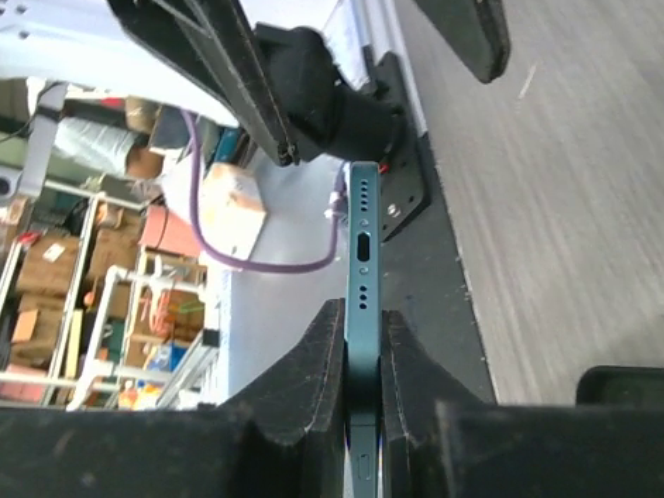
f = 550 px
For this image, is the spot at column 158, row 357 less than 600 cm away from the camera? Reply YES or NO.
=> YES.
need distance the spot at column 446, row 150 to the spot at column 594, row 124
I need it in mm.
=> 142 mm.
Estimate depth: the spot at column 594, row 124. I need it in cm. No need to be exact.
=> 30 cm.
